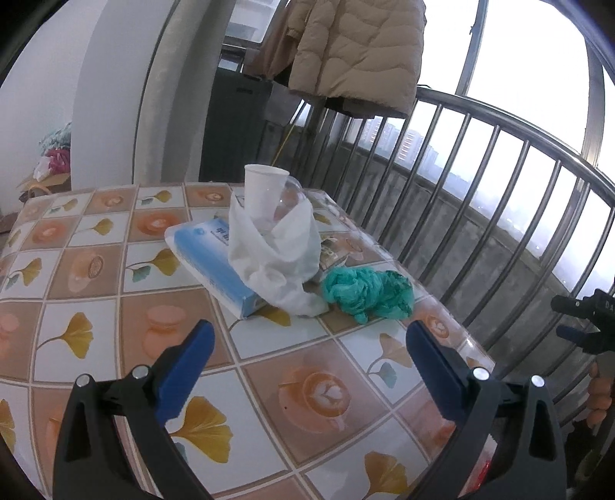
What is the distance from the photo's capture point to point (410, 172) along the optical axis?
1044 millimetres

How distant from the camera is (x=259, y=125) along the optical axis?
965 mm

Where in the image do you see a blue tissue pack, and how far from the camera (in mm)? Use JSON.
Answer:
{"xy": [207, 261], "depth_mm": 239}

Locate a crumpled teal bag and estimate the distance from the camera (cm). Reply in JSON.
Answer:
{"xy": [365, 294], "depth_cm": 25.2}

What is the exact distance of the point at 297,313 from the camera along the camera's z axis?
243 mm

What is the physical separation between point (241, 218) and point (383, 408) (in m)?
0.233

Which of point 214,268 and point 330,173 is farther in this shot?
point 330,173

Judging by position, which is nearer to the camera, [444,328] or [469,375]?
[469,375]

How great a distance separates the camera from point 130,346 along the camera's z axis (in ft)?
0.528

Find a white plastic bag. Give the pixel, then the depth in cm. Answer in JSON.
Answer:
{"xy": [277, 261], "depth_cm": 21.4}

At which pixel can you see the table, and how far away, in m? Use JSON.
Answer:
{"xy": [115, 307], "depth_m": 0.183}

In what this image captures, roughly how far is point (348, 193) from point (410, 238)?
21.07 inches

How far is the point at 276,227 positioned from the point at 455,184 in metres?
0.977

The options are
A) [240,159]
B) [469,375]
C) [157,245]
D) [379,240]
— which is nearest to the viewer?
[469,375]

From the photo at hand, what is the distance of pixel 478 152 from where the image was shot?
0.731 meters

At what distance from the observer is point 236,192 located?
19.03 inches

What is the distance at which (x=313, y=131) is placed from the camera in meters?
1.621

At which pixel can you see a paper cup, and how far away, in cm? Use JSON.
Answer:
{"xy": [263, 190], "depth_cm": 36.4}

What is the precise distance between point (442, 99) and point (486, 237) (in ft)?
2.130

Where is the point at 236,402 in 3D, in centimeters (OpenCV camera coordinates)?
(-5.8, 11.9, 16.3)

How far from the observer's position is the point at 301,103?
1302 mm

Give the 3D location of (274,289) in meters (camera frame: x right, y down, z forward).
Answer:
(-0.030, 0.029, 0.218)
